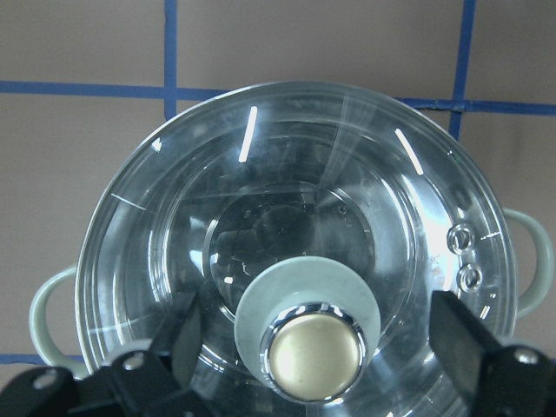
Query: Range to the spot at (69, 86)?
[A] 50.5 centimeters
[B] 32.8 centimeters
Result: B
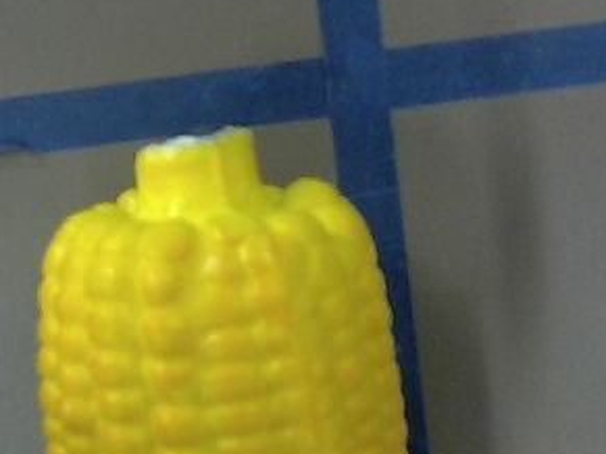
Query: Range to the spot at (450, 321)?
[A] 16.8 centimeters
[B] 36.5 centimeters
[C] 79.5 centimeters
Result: A
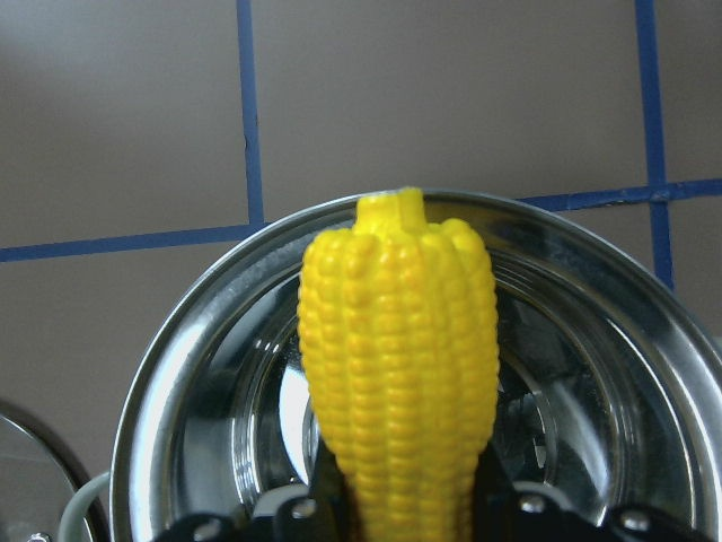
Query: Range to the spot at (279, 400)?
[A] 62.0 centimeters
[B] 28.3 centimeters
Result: B
